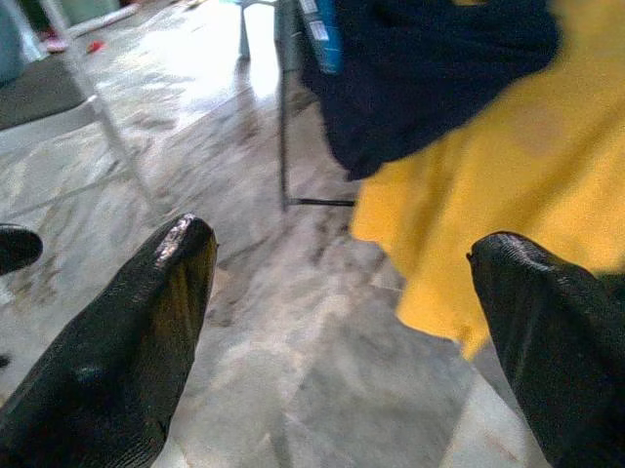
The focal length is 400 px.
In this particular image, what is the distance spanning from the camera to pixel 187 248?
8.1cm

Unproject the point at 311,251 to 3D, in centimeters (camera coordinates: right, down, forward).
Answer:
(-0.5, 5.3, 102.3)

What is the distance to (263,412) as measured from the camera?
0.764m

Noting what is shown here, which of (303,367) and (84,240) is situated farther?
(84,240)

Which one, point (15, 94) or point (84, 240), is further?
point (84, 240)

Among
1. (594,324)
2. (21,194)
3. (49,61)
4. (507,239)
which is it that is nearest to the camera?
(594,324)

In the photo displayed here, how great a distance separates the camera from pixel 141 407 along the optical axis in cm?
6.3

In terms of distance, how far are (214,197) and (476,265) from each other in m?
1.116

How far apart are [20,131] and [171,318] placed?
0.869 metres

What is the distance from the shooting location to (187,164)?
1268mm

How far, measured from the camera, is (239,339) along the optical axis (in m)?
0.861

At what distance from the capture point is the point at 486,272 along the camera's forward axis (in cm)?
9.4

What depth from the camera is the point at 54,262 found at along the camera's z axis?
99.7cm

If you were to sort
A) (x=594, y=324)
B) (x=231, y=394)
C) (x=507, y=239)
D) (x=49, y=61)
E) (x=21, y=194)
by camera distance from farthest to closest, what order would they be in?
(x=21, y=194) > (x=49, y=61) > (x=231, y=394) > (x=507, y=239) > (x=594, y=324)

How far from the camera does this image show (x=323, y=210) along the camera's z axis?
3.691 ft

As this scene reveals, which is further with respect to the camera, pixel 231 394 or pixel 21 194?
pixel 21 194

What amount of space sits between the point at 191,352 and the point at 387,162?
491mm

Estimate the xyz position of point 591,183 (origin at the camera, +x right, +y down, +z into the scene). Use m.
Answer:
(0.285, -0.048, 0.404)

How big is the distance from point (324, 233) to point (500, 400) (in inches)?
21.68

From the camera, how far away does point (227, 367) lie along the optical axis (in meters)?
0.822

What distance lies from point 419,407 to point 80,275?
83.7 cm

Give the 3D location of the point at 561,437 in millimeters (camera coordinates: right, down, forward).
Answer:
(43, 36, 69)

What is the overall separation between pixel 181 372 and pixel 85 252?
43.10 inches
